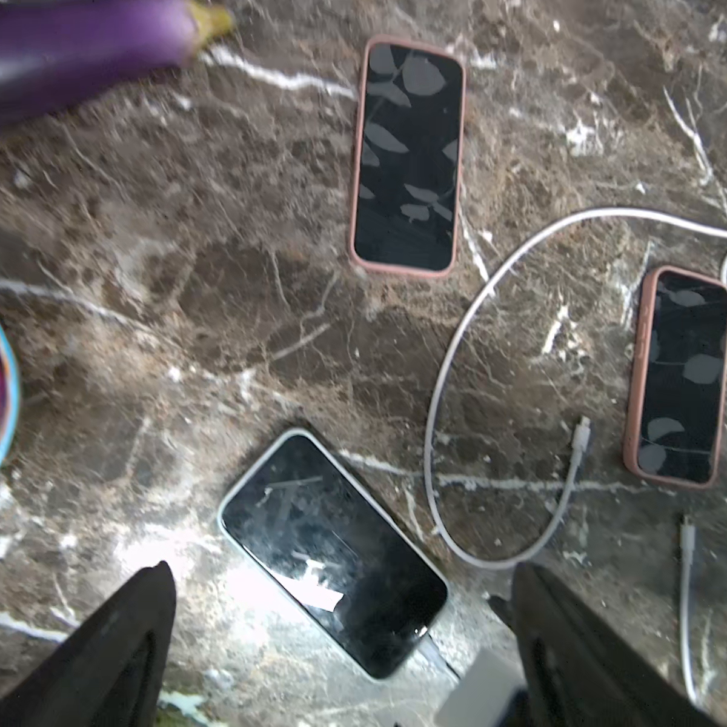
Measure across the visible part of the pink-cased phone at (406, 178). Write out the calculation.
Actual span ≈ 16.0 cm
Endpoints: (402, 274), (413, 41)
Apparent span = √((413 − 402)² + (274 − 41)²) = 233 px
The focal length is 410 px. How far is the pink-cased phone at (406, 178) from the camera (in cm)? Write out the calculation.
Depth = focal length × actual span / apparent span = 410 × 16.0 / 233 = 28.2 cm
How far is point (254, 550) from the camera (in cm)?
24.2
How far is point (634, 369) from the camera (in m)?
0.306
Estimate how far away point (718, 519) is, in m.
0.316
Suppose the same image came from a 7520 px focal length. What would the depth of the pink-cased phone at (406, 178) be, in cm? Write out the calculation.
Depth = focal length × actual span / apparent span = 7520 × 16.0 / 233 = 516.4 cm
